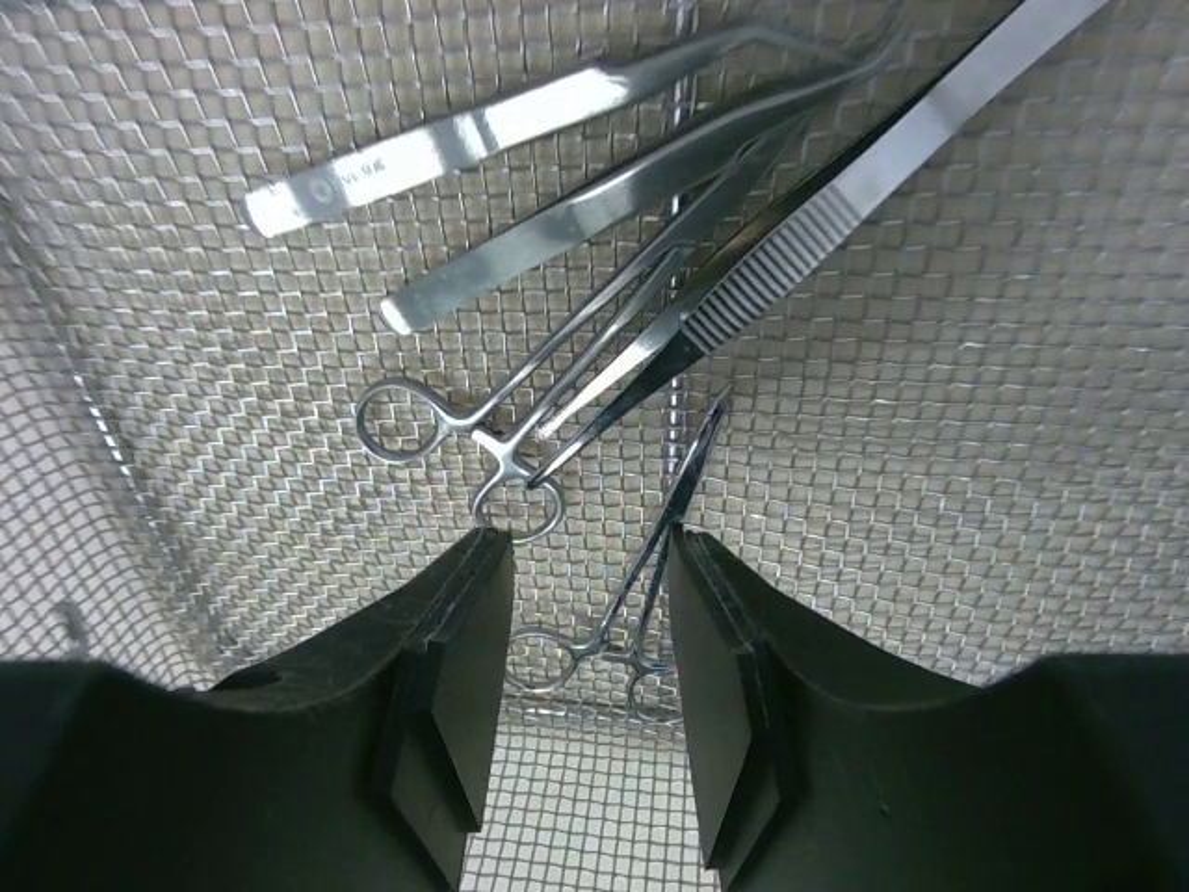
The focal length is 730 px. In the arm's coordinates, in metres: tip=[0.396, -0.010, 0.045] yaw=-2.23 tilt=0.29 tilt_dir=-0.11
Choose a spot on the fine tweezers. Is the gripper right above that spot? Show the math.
Fine tweezers: at (783, 246)
Going straight down, the gripper lands at: (598, 446)
Offset right in the image ≈ 0.035 m
Offset up in the image ≈ 0.051 m
Image right, in the arm's axes = (cos(yaw), sin(yaw)) = (cos(-2.23), sin(-2.23)) = (-0.612, -0.790)
Image up, in the arm's axes = (-sin(yaw), cos(yaw)) = (0.790, -0.612)
Move = offset right × image right + offset up × image up = 0.035 × (-0.612, -0.790) + 0.051 × (0.790, -0.612) = (0.019, -0.059) m
Target = tip + move = (0.396, -0.010) + (0.019, -0.059) = (0.415, -0.069) m
Length of the move = √(0.019² + (-0.059)²) = 0.062 m
Lined up (within 0.02 m)? 0.062 ≥ 0.02, so no
